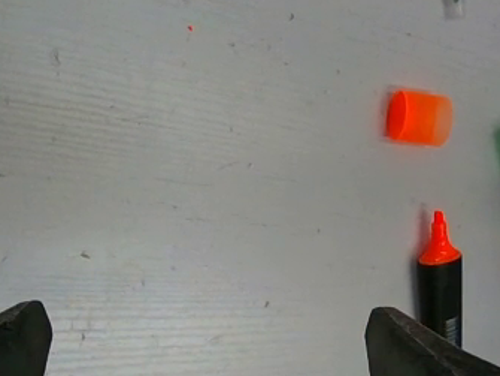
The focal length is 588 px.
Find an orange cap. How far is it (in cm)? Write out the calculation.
Location: (417, 115)
Edges: (384, 112), (453, 124)
Size in pixels = √((453 − 384)² + (124 − 112)²) = 70 px
Actual size ≈ 3.8 cm
Depth = focal length × actual size ÷ size in pixels = 588 × 3.8 ÷ 70 = 31.9 cm
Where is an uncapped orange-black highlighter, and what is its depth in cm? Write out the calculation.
Location: (442, 280)
Edges: (417, 278), (461, 278)
Size in pixels = 461 − 417 = 44 px
Actual size ≈ 2.5 cm
Depth = focal length × actual size ÷ size in pixels = 588 × 2.5 ÷ 44 = 33.4 cm
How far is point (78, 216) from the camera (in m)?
0.247
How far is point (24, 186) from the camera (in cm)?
23.6
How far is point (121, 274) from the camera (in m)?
0.259
